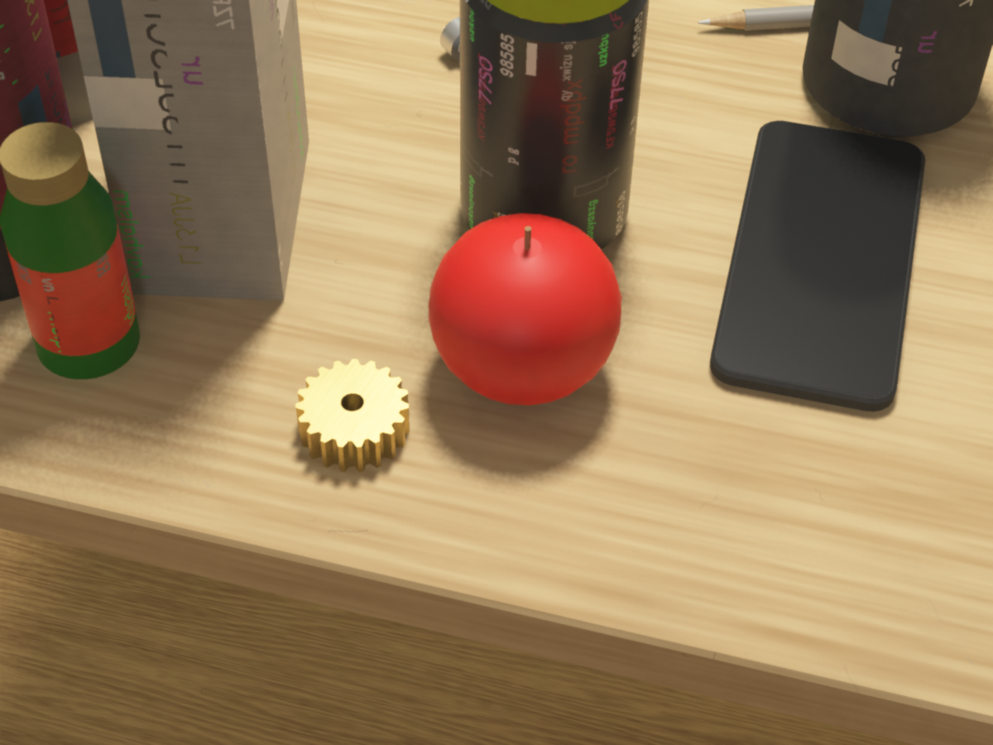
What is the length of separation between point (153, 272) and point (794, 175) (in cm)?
28.0

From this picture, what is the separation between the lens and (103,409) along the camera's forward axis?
2.339ft

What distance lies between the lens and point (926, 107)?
31.44 inches

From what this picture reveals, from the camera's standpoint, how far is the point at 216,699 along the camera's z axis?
1412 mm

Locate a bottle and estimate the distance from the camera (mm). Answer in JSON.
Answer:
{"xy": [66, 254], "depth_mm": 668}

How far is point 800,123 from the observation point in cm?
81.2

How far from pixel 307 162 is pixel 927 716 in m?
0.360

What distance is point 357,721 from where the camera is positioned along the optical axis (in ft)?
4.596

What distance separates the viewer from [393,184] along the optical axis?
2.611 feet

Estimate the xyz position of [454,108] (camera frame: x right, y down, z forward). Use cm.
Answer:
(-1.9, -12.1, 82.8)

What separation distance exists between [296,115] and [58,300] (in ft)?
0.461

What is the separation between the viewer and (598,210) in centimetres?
74.3

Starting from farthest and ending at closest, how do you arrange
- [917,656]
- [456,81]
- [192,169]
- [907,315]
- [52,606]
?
1. [52,606]
2. [456,81]
3. [907,315]
4. [192,169]
5. [917,656]

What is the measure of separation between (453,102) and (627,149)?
0.127 metres

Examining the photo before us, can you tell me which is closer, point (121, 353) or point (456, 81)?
point (121, 353)

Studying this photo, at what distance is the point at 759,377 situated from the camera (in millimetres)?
718

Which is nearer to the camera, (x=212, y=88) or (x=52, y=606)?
(x=212, y=88)

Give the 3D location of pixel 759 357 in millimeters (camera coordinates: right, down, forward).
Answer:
(106, -6, 724)

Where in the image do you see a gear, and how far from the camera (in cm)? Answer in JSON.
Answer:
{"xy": [352, 415], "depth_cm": 69.2}
